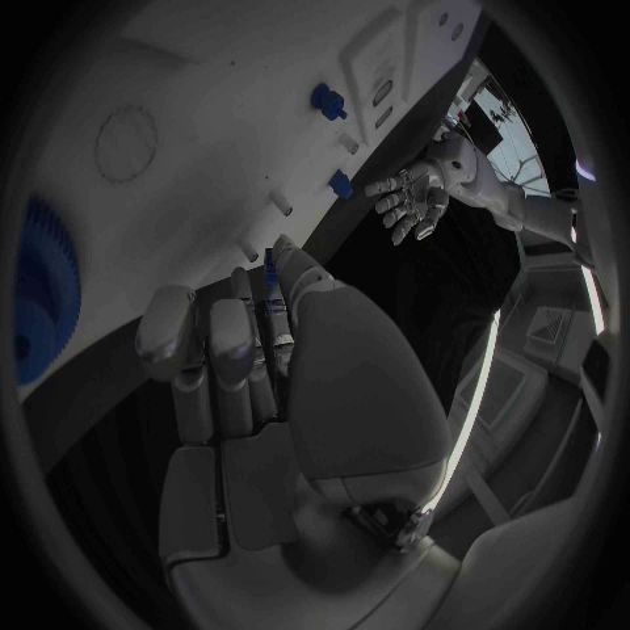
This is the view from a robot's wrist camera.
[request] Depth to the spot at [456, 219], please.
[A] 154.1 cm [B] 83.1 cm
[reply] [B]
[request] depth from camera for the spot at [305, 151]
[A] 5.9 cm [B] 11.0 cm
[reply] [B]
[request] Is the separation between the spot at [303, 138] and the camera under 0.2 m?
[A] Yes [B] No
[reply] [A]
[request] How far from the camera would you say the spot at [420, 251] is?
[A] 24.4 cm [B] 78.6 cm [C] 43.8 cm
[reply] [B]
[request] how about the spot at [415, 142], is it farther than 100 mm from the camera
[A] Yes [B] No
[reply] [A]
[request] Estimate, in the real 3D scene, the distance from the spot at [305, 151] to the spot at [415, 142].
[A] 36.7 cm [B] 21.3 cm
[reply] [A]
